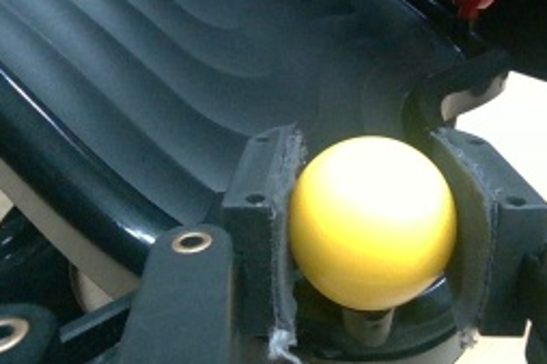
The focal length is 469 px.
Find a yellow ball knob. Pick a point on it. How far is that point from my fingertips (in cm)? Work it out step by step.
Where the fingertips would meet: pixel (361, 184), depth ≈ 11.4 cm
Yellow ball knob: pixel (375, 218), depth ≈ 8.2 cm
Ahead = object depth - fingertip depth = 8.2 - 11.4 = -3.2 cm
Right of the fingertips ≈ 0.0 cm
Down from the fingertips ≈ 0.4 cm
Distance = √(ahead² + right² + down²) = √((-3.2)² + 0.0² + 0.4²) = 3.2 cm
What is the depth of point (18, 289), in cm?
22.1
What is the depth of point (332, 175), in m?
0.088
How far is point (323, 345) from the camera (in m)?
0.103
